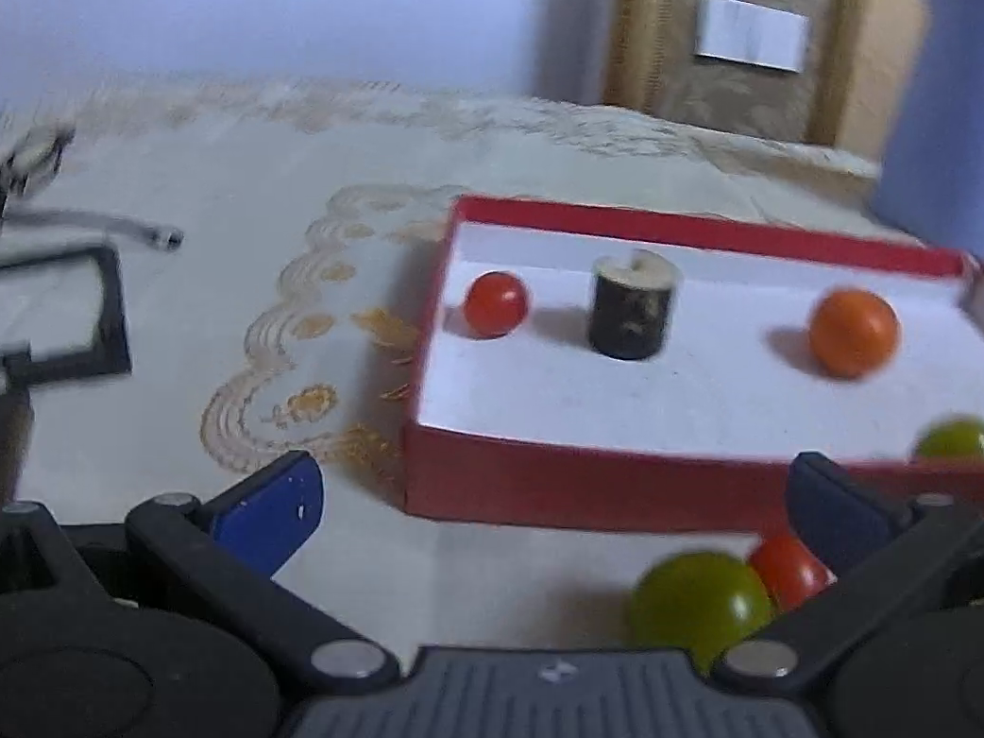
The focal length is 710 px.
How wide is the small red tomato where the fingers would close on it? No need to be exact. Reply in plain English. That'd be about 0.03 metres.
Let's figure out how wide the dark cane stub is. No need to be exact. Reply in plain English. Probably around 0.03 metres.
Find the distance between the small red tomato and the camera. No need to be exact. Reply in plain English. About 0.29 metres.
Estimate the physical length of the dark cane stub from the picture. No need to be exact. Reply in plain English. About 0.05 metres.
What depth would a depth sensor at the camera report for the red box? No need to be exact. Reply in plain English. Roughly 0.19 metres from the viewpoint.
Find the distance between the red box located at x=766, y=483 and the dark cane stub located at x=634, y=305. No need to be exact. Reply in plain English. That's roughly 0.10 metres.
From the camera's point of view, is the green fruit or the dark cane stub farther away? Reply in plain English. The dark cane stub, by depth.
